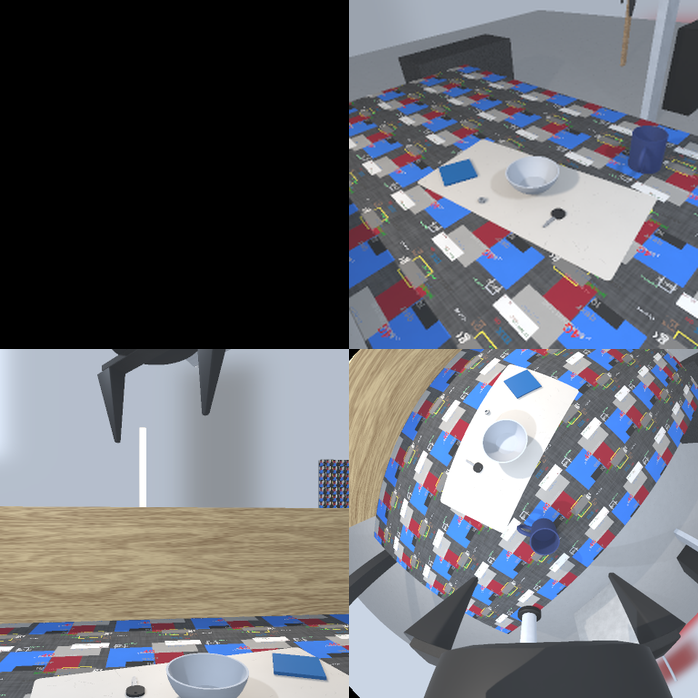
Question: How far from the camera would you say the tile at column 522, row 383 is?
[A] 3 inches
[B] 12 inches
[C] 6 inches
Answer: [B] 12 inches

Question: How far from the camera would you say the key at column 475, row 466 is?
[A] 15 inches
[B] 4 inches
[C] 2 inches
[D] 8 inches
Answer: [A] 15 inches

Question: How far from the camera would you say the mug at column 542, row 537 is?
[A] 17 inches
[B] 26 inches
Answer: [A] 17 inches

